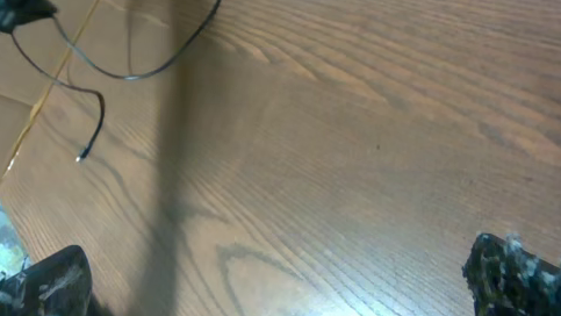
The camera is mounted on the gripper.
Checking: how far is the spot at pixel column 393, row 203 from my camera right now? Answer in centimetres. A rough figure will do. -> The z-distance from the camera to the spot at pixel column 393, row 203 is 33 cm.
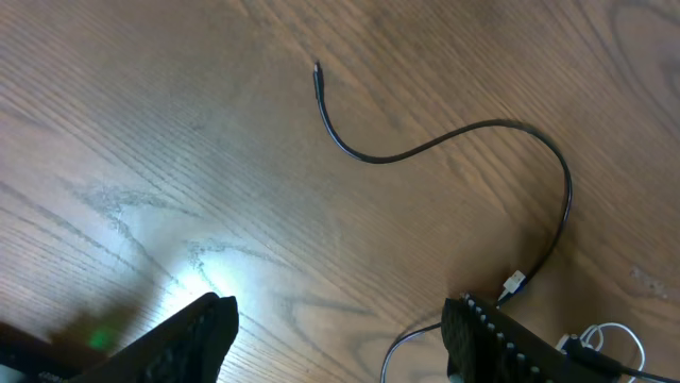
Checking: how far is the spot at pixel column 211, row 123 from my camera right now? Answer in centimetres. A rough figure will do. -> The z-distance from the camera to the spot at pixel column 211, row 123 is 32 cm.
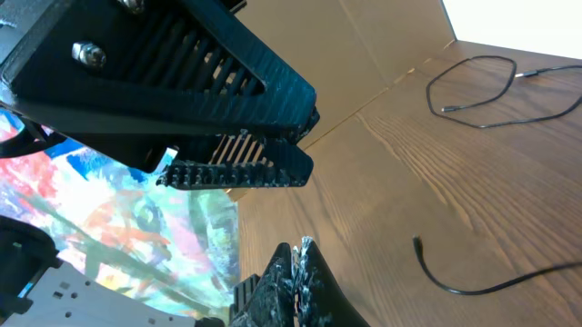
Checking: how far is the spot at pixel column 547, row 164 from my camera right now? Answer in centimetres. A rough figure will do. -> The z-distance from the camera to the spot at pixel column 547, row 164 is 43 cm.
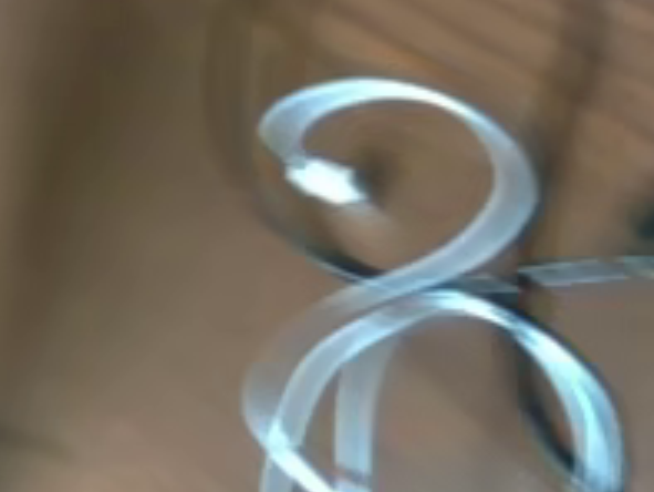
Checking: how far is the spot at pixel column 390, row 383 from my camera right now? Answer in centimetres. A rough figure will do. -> The z-distance from the camera to the spot at pixel column 390, row 383 is 36 cm.
